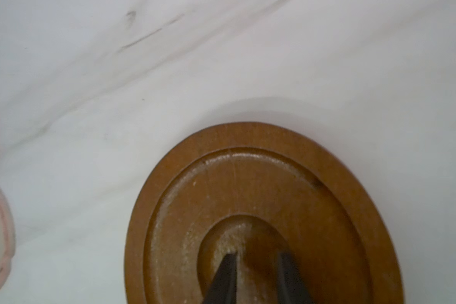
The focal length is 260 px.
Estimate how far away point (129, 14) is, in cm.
13.2
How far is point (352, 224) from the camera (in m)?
0.086
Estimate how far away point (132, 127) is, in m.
0.126
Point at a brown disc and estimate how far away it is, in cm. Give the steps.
Position in the image: (248, 191)
Opposite edges: (126, 244), (392, 244)
Size in the image = 392 - 126 = 266 px
Physical size ≈ 10.0 cm
Distance from the camera = focal length * physical size / size in the image = 260 * 10.0 / 266 = 9.8 cm
